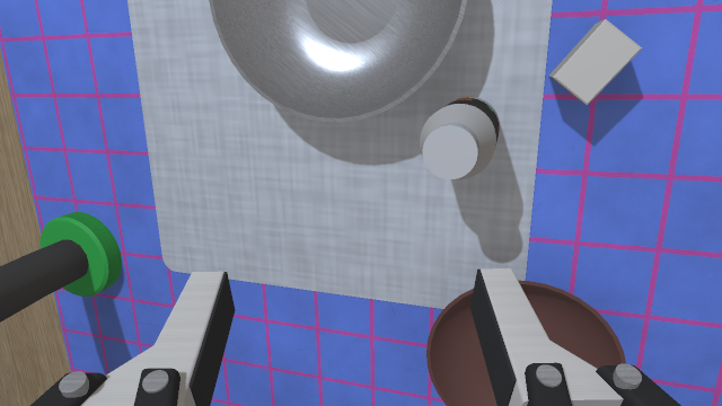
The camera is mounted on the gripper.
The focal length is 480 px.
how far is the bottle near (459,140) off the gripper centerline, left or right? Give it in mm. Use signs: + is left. -58
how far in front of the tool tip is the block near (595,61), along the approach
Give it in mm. 195
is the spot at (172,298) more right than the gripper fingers No
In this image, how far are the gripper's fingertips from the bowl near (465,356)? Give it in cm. 31.9
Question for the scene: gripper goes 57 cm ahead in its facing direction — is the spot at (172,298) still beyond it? No
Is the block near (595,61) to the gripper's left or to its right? right
